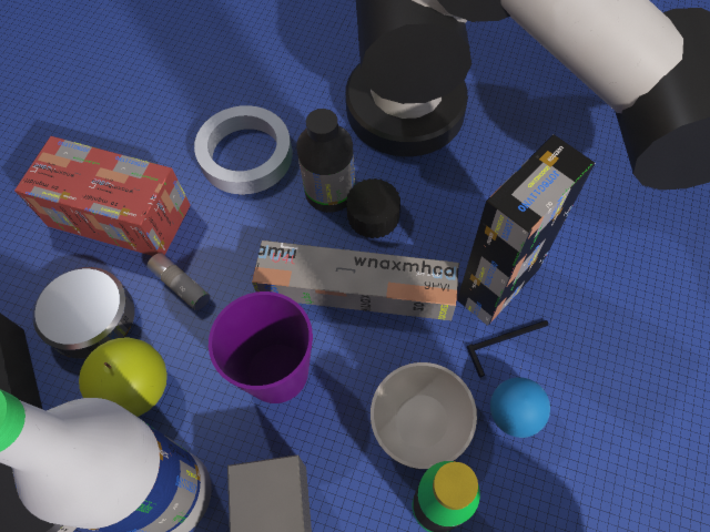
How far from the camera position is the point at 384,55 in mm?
593

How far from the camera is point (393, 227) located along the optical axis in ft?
2.208

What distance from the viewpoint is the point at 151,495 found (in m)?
0.431

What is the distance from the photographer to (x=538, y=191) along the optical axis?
0.471m

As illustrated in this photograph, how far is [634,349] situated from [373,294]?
26.5 centimetres

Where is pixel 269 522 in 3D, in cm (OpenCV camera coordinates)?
(-6.6, 19.7, 49.2)

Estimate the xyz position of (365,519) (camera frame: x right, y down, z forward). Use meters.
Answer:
(0.010, 0.221, 0.553)

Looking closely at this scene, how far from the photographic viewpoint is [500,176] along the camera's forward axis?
70.6 centimetres

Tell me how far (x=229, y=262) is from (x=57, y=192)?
0.174 meters

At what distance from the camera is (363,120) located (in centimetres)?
70.3

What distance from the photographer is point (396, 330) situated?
62.9cm

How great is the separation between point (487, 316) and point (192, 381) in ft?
0.952

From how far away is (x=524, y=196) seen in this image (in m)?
0.469

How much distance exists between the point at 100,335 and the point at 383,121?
1.190 ft

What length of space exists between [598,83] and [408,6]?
0.600ft

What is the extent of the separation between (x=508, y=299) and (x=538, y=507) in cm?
19.3

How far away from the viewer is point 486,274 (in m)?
0.552

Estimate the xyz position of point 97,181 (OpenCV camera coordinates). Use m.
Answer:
(-0.250, -0.083, 0.633)
